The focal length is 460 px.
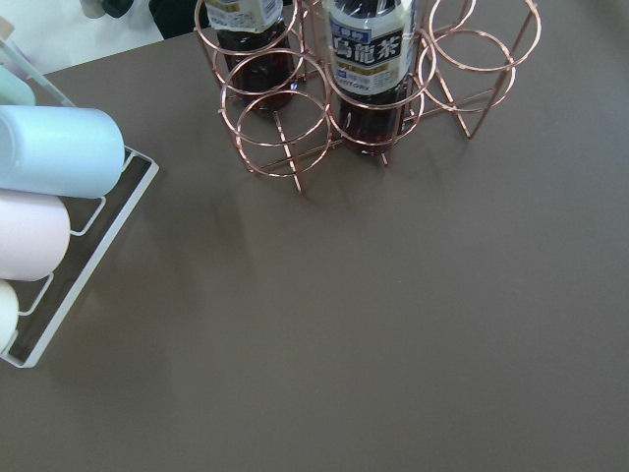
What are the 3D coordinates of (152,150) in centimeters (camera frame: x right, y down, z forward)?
(-17.0, -9.2, 47.9)

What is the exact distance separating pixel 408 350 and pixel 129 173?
1.066ft

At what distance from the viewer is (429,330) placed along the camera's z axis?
41.0 centimetres

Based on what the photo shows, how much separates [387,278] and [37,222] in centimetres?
29.2

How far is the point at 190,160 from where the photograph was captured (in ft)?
1.552

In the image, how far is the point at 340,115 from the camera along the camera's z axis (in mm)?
414

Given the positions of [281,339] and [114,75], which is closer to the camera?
[281,339]

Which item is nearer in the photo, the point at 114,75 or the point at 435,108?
the point at 435,108

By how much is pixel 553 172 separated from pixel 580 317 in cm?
13.8

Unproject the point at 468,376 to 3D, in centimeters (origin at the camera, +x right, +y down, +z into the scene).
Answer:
(13.3, 12.0, 39.8)

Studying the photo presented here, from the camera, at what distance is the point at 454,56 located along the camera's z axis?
0.485m

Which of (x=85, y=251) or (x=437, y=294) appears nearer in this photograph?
(x=437, y=294)

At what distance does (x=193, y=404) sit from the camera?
40.8 centimetres

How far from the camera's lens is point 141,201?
465 mm

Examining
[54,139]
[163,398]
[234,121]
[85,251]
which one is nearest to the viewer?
[54,139]

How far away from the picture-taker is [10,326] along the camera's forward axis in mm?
342

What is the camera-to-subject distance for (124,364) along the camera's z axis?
42.2 centimetres

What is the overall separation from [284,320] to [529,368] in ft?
0.717

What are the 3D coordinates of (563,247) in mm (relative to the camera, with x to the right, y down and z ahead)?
(229, 8, 421)

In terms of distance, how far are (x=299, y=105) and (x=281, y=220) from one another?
0.422 ft

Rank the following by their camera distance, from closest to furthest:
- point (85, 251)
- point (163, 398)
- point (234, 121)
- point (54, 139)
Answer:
1. point (54, 139)
2. point (163, 398)
3. point (85, 251)
4. point (234, 121)

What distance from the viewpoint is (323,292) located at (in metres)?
0.426

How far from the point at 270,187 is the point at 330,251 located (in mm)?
90
